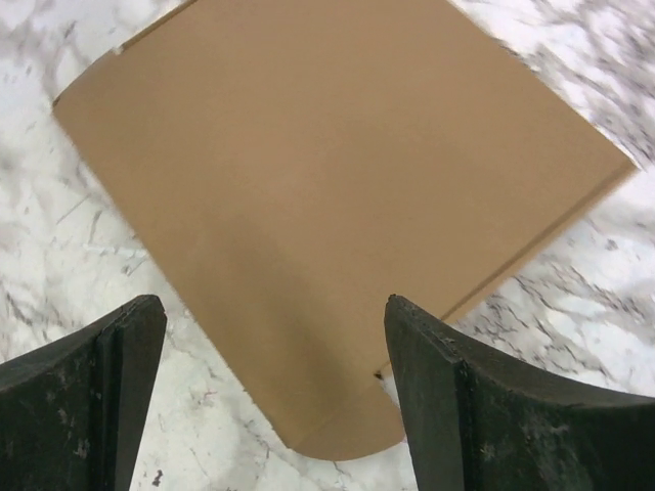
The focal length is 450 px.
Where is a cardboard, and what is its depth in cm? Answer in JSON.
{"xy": [341, 161], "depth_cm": 25.1}
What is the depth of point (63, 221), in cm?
32.6
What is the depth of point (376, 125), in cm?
25.5
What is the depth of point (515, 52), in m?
0.33
